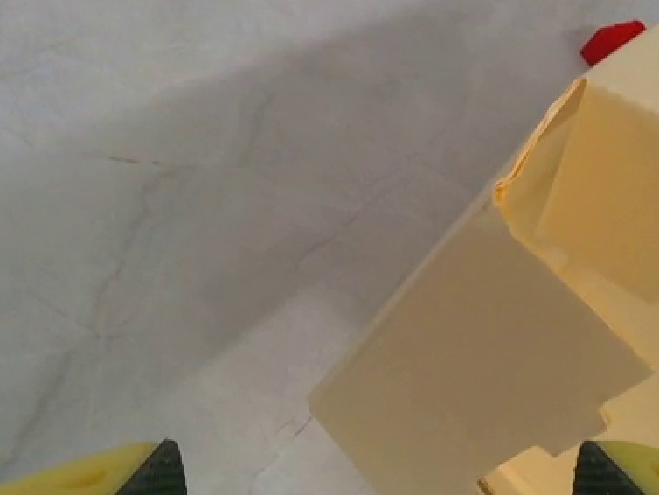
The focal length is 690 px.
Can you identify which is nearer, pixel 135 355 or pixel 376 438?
pixel 376 438

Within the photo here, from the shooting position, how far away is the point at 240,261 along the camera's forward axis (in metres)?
0.25

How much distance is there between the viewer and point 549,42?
14.64 inches

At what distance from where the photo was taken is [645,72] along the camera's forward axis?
14.8cm

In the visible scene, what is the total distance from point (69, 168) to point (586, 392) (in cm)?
19.3

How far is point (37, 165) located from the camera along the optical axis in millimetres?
244

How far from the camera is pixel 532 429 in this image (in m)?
0.13

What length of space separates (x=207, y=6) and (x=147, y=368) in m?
0.17

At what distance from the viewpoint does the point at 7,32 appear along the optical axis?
266 mm

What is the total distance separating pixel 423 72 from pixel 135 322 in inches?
7.21

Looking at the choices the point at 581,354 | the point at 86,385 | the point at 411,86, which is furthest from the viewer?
the point at 411,86

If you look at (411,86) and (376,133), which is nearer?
(376,133)

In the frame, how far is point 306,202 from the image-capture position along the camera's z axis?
0.887 feet

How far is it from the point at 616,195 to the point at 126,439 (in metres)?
0.15

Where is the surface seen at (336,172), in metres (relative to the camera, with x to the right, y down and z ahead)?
(0.003, -0.031, 0.282)

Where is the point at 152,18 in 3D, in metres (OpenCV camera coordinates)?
(-0.074, -0.097, 0.292)

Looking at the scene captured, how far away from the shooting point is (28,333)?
21.6 centimetres
